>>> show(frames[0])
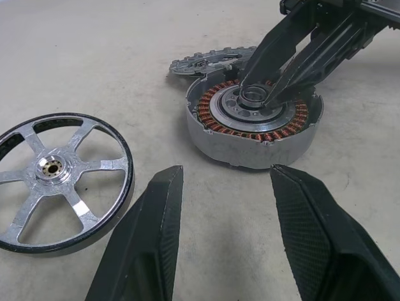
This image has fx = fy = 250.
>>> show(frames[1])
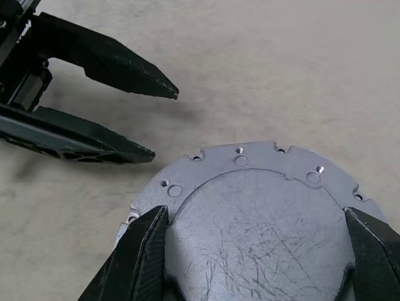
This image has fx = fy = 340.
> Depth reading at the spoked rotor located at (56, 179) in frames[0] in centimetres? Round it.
Approx. 13 cm
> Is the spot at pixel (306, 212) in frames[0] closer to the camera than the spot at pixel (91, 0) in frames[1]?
Yes
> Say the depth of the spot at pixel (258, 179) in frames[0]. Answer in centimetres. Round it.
Approx. 16 cm
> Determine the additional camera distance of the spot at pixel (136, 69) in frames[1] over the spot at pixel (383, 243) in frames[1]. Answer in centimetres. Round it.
Approx. 7 cm
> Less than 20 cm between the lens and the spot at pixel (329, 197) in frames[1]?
Yes
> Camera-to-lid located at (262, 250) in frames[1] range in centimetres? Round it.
Approx. 9 cm
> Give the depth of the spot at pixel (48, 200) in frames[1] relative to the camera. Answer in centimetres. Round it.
Approx. 15 cm
